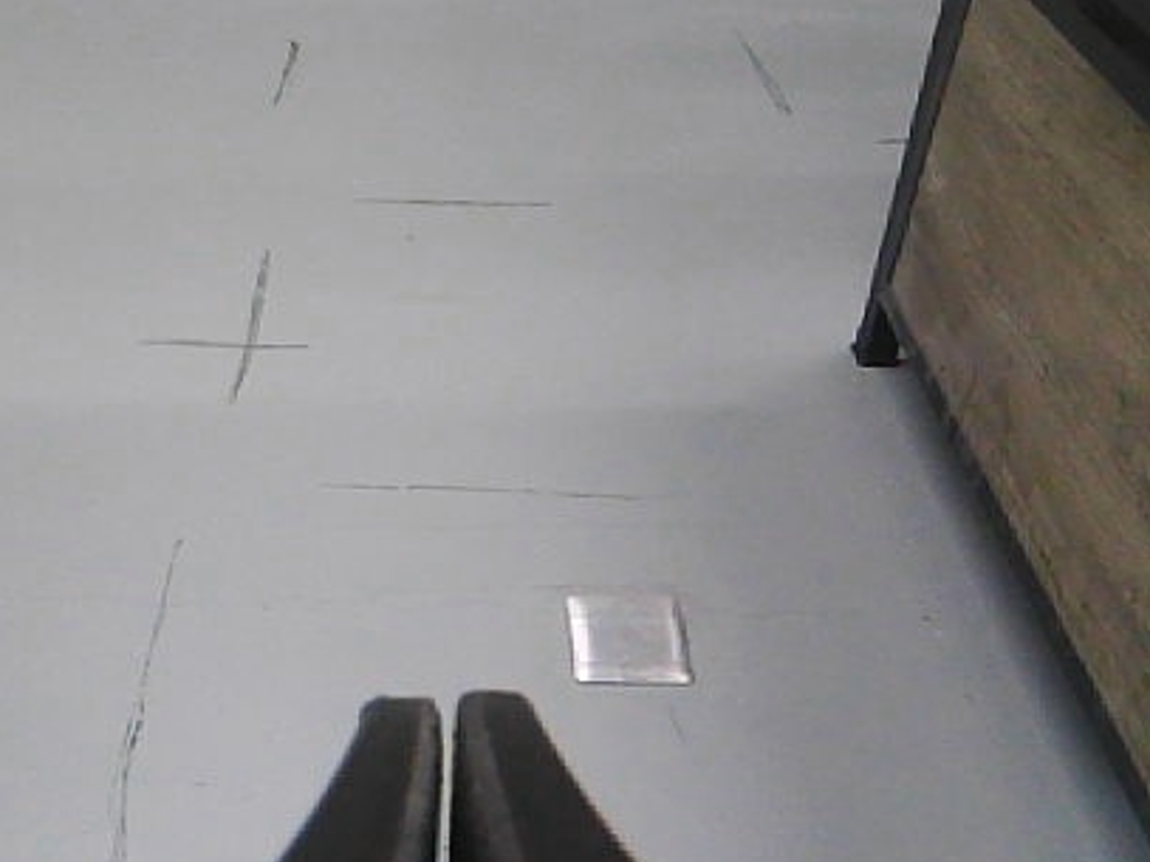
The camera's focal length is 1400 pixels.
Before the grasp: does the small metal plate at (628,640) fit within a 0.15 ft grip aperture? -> No.
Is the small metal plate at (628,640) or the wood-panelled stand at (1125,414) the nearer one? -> The wood-panelled stand.
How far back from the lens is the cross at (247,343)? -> 6.0 ft.
